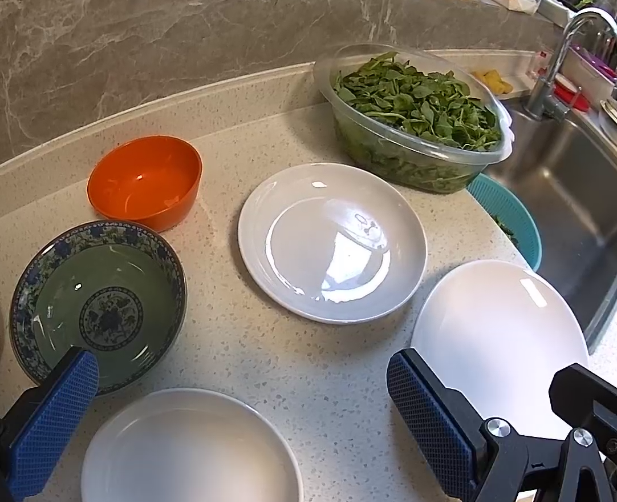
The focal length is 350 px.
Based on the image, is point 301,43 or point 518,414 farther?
point 301,43

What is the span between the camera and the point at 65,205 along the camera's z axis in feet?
1.022

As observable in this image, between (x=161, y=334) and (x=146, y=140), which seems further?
(x=146, y=140)

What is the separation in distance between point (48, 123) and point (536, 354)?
21.37 inches

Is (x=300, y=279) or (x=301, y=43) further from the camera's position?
(x=301, y=43)

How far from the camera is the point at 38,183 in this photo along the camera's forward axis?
0.298 m

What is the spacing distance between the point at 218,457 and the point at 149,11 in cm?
38.5

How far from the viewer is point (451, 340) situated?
28.6 centimetres

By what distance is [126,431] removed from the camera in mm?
208

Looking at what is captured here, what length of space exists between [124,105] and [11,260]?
20.6cm

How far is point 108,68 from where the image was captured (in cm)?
27.3

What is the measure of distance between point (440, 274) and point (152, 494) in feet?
1.006

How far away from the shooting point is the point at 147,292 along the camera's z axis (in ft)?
0.858

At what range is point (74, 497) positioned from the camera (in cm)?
17.0

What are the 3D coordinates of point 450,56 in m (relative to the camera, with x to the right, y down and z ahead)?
(0.262, -0.331, 0.515)

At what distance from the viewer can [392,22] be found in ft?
1.369

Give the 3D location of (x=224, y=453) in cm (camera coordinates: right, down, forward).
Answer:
(-5.3, 14.2, 21.3)
